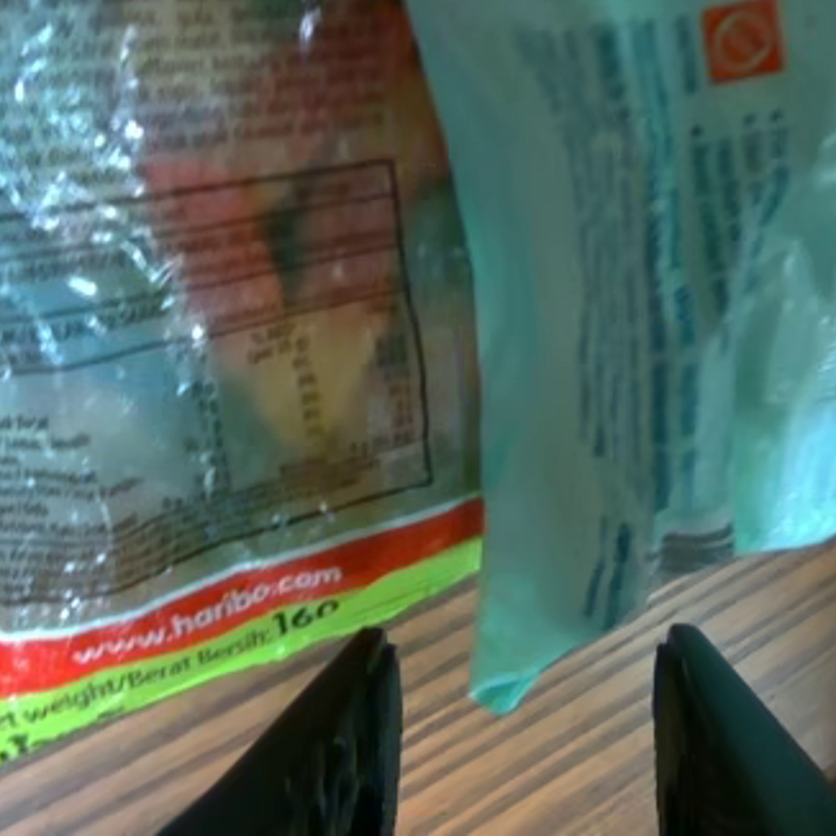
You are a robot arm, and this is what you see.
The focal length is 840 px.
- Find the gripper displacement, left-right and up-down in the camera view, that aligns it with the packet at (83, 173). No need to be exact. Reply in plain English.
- Translate 0.04 metres to the left and 0.05 metres up.
